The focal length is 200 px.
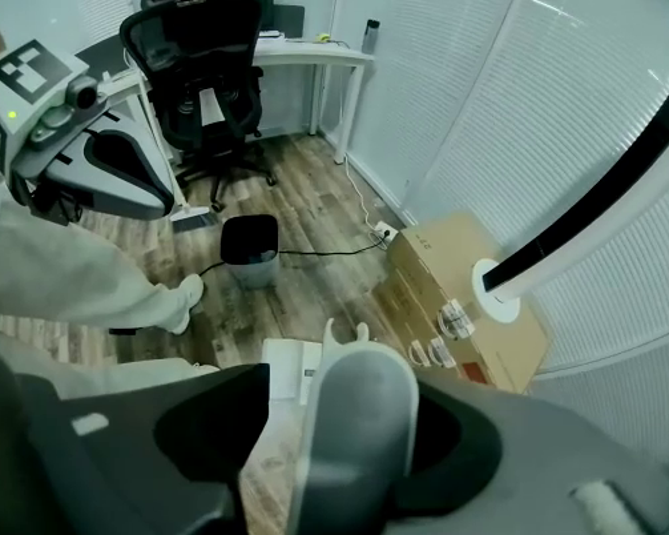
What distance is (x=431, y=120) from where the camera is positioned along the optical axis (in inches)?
30.86

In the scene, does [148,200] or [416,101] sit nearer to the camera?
[148,200]

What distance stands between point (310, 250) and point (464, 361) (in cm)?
81.5

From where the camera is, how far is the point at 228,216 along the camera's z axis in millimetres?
1041

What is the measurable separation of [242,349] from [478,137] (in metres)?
1.30

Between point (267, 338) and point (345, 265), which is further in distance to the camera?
point (345, 265)

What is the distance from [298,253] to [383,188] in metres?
0.72

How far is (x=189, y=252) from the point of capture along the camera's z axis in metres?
0.90

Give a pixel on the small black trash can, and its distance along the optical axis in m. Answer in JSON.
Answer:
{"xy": [249, 248], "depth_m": 0.860}

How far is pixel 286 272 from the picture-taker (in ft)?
3.10

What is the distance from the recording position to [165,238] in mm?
903

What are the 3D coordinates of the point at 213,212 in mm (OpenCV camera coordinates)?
(-700, -322, 1032)

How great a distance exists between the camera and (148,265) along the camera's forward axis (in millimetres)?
813

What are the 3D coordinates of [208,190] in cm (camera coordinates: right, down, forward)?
(-80.2, -49.1, 110.1)

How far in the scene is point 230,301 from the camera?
2.711 ft

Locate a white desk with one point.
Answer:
(298, 51)

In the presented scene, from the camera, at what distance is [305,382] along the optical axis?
67.7cm

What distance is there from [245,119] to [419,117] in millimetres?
849

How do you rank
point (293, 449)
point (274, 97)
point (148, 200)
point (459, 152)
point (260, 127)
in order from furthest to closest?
1. point (260, 127)
2. point (274, 97)
3. point (459, 152)
4. point (293, 449)
5. point (148, 200)
